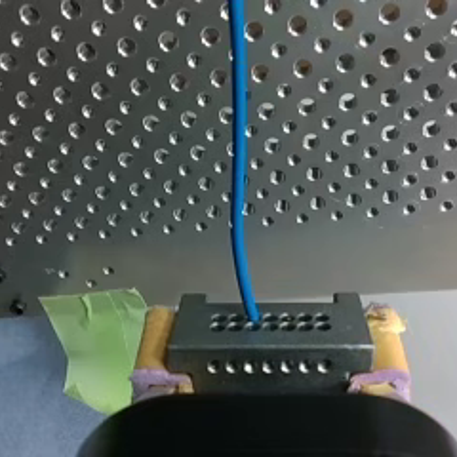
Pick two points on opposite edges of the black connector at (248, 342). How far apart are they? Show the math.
Real size ~ 3.7 cm
Edges: (168, 342), (372, 342)
Size in the image = 372 - 168 = 204 px
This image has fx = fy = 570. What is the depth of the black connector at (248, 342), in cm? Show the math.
Distance = focal length * real size / size in the image = 570 * 3.7 / 204 = 10.3 cm
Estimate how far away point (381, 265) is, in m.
0.351
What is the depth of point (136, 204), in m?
0.328
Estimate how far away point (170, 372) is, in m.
0.105
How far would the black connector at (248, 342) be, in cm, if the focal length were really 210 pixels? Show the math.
Distance = focal length * real size / size in the image = 210 * 3.7 / 204 = 3.8 cm
